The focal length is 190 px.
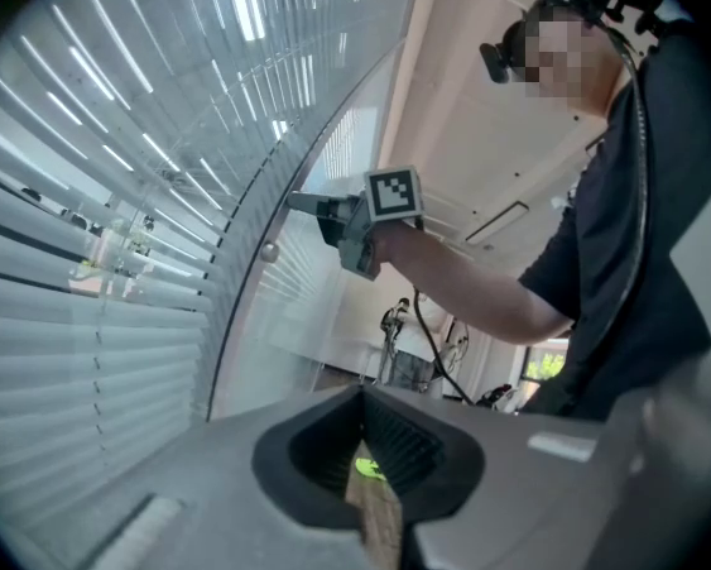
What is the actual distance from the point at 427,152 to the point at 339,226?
11.458 ft

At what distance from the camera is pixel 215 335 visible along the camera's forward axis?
0.23 metres

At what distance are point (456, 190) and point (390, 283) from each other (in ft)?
7.28

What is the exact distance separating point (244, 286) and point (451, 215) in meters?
4.50

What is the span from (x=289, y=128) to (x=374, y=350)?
11.579 feet

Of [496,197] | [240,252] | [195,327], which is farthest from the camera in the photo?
[496,197]

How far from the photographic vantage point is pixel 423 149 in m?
2.75

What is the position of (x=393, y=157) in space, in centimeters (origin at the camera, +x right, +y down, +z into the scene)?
(69.5, -232.8, 310.3)

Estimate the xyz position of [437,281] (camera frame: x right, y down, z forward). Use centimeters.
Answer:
(12.0, -0.6, 26.7)

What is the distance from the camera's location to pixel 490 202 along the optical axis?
10.149 ft

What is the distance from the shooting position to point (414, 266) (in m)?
0.27

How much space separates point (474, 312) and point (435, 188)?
3.93 m

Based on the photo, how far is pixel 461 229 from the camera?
159.74 inches

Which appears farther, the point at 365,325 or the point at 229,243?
the point at 365,325

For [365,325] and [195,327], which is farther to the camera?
[365,325]

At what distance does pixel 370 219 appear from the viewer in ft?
0.76

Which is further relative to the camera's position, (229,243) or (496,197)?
(496,197)

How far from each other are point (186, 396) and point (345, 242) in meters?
0.31

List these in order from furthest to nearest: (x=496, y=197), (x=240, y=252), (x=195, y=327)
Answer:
(x=496, y=197), (x=240, y=252), (x=195, y=327)

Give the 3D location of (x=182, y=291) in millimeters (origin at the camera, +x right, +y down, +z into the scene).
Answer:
(-189, 5, 165)

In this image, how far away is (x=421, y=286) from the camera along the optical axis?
284 mm

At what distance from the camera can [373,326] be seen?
349.8 cm

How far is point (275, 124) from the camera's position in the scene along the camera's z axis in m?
0.22
